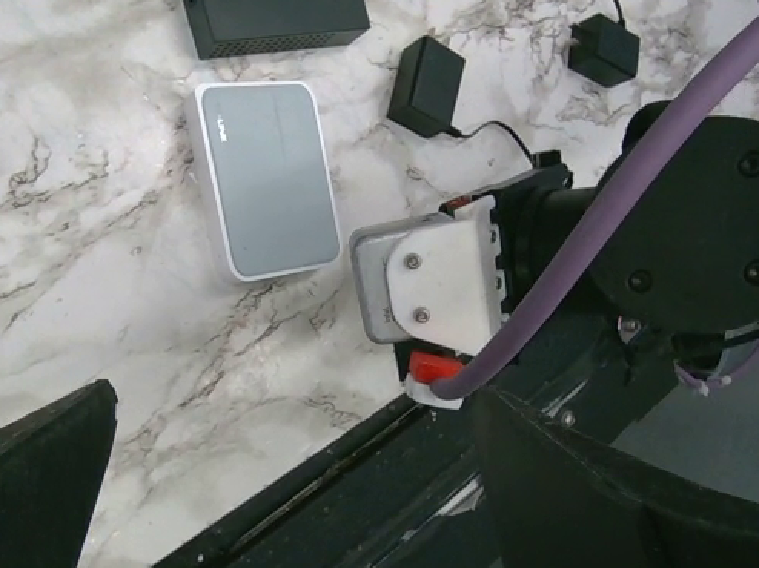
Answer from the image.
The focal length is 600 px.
The plug at (429, 72) has a width of 3.9 cm.
Comparing the plug at (429, 72) with the black box at (255, 2), the nearer to the camera is the black box.
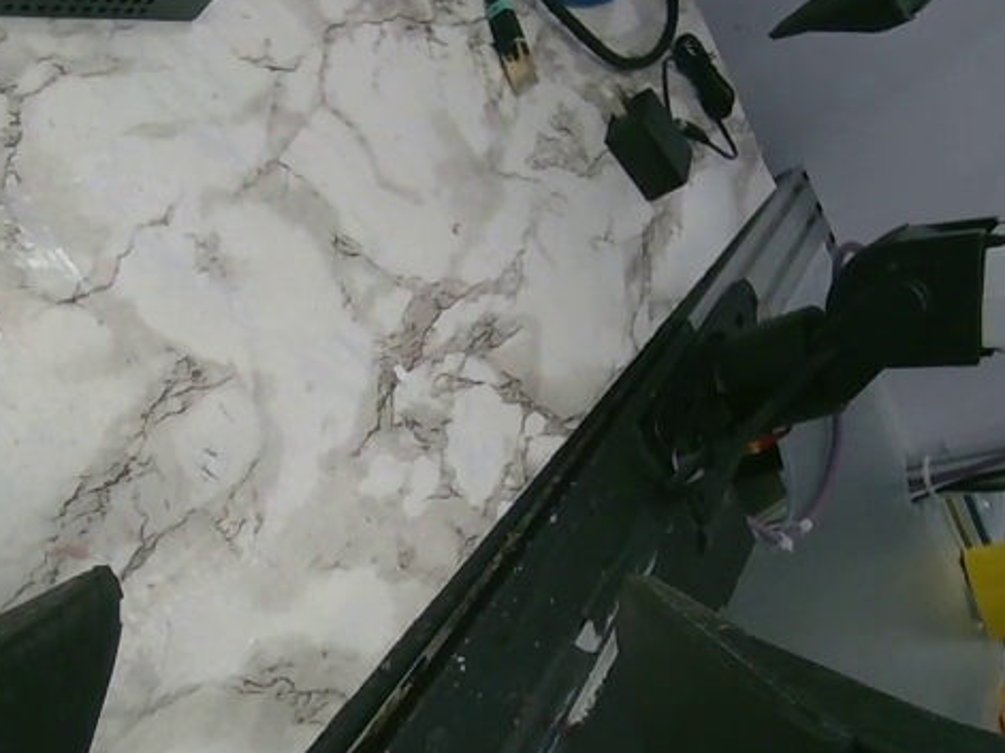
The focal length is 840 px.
The black adapter at (645, 141) has a width of 3.8 cm.
